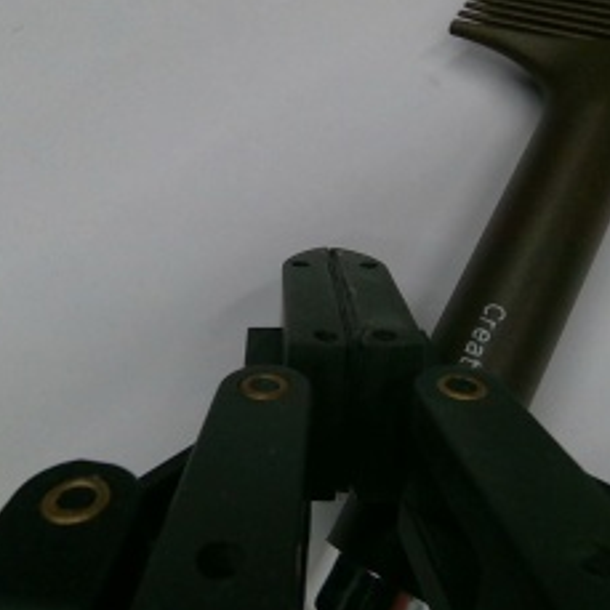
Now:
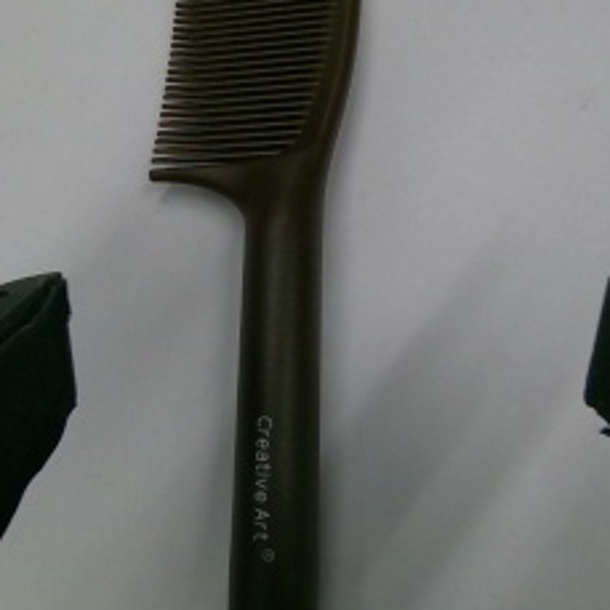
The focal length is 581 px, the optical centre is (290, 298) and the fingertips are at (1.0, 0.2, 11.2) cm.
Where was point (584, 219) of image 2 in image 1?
out of view
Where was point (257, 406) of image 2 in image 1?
[486, 294]
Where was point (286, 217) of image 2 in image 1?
[608, 105]
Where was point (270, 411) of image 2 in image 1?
[505, 303]
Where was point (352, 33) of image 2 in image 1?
out of view
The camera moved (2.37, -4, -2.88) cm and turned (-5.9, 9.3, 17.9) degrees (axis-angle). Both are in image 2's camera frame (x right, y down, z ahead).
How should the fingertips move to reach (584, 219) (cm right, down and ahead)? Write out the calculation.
In image 1: out of view, so can't triangulate
Depth by eye ≈ 14.1 cm
Right of the camera = (x − centre x) × depth / focal length = (584 − 290) × 14.1 / 581 = 7.1 cm
Down from the camera = (y − centre y) × depth / focal length = (219 − 298) × 14.1 / 581 = -1.9 cm
Offset = (right, down, depth) − fingertips = (7.1, -1.9, 14.1) − (1.0, 0.2, 11.2) = (6.1, -2.1, 2.9) cm
Would the fingertips close on that exact spot? no
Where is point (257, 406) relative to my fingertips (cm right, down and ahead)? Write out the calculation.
In image 1: (486, 294)
Lens distortion: small
Without the rotation = (486, 294) rotated by (5.9, -9.3, -17.9) degrees = (369, 192)
Disparity in y = 192 − 406 = -214 px
Pixels from centre = 192 − 298 = -106 px
Depth = (focal length × move down − pixels from centre × move ahead) / disparity = (581 × (-4) − (-106) × (-2.88)) / (-214) = (-2324 − 305.28) / (-214) = -2629.28 / (-214) = 12.3 cm
Right of the camera = (x − centre x) × depth / focal length = (257 − 290) × 12.3 / 581 = -0.7 cm
Down from the camera = (y − centre y) × depth / focal length = (406 − 298) × 12.3 / 581 = 2.3 cm
Offset = (right, down, depth) − fingertips = (-0.7, 2.3, 12.3) − (1.0, 0.2, 11.2) = (-1.7, 2.1, 1.1) cm
Would the fingertips close on that exact spot? no
